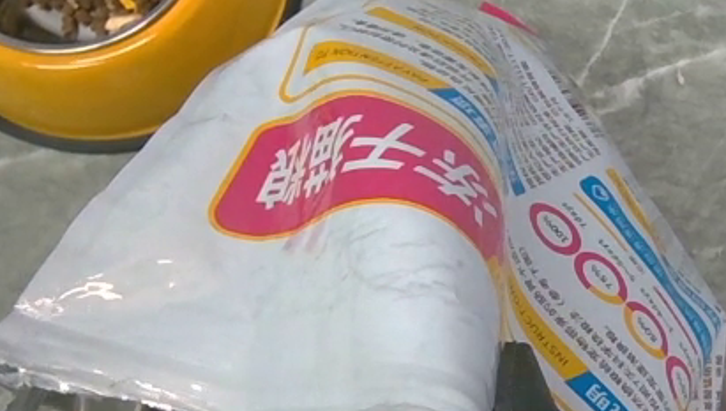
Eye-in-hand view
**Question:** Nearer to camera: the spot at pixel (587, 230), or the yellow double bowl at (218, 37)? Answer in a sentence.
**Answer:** The closer one is the spot at pixel (587, 230).

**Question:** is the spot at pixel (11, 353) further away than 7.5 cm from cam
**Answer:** yes

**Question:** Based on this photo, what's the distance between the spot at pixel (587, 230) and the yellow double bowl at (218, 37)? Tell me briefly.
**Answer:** Looks like 27.3 cm.

